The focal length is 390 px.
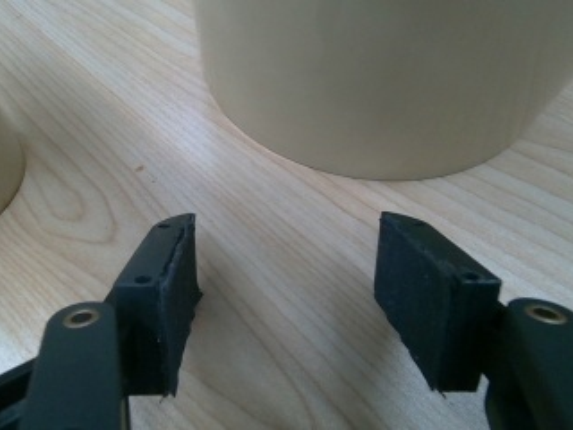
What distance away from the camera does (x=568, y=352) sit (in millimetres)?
57

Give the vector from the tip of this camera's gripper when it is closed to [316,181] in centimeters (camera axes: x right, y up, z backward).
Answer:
(1.0, 1.7, -1.6)

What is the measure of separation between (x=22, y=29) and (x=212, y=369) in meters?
0.169

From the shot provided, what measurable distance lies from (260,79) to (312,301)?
0.213ft

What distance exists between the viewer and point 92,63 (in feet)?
0.502

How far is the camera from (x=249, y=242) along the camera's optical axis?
0.116 meters

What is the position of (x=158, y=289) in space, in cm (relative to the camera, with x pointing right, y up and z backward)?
(-2.1, -1.2, -6.2)

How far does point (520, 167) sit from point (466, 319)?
0.303 ft

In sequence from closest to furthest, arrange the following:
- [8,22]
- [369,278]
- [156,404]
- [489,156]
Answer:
1. [156,404]
2. [369,278]
3. [489,156]
4. [8,22]

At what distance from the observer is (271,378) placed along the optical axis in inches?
3.80

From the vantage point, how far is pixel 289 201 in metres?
0.124

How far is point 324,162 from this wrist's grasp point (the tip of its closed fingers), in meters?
0.030

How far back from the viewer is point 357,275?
11.3 cm

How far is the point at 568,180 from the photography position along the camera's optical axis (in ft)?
0.448

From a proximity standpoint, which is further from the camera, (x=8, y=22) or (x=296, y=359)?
(x=8, y=22)

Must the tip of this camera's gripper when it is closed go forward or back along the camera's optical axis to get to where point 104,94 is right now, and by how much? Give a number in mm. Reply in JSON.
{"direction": "forward", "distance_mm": 31}

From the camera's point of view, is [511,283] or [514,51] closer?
[514,51]

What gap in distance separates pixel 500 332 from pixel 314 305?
5.0 cm

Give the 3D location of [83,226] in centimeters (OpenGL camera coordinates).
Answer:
(-6.2, -0.4, -11.4)

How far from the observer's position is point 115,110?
0.140 metres

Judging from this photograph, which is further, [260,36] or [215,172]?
[215,172]

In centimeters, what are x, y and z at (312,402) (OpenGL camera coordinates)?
(0.6, -4.5, -9.5)

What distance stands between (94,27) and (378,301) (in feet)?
0.537

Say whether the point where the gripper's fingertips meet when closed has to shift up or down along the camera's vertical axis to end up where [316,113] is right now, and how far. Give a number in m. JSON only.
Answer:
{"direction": "up", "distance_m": 0.035}

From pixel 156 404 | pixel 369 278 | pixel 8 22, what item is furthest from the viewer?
pixel 8 22

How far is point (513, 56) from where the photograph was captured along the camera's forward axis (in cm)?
9.5
